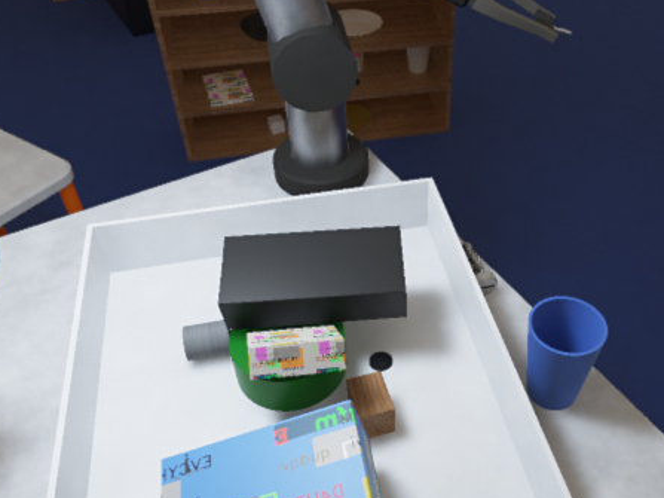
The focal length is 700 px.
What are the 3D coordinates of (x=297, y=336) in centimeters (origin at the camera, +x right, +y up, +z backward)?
(-3.0, -8.0, -63.9)

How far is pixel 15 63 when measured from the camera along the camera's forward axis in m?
2.66

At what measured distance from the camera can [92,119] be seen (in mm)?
2345

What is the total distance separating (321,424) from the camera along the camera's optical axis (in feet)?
1.87

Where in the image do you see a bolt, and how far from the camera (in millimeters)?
(483,277), 778 millimeters

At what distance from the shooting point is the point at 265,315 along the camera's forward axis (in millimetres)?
701

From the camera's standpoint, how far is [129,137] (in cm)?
225.5

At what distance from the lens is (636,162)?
200.7 cm

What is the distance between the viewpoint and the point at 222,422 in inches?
27.32

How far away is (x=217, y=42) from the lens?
79.64 inches

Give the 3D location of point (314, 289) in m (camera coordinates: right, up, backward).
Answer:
(-0.016, -0.039, -0.684)

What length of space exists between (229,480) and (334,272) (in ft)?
0.74
